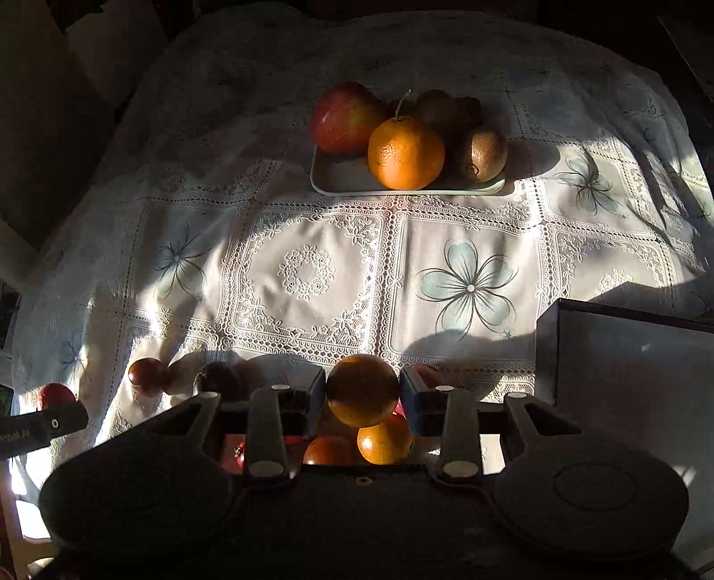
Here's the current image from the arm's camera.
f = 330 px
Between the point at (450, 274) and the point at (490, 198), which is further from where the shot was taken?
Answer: point at (490, 198)
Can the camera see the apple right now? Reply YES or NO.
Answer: YES
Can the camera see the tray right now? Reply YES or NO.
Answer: YES
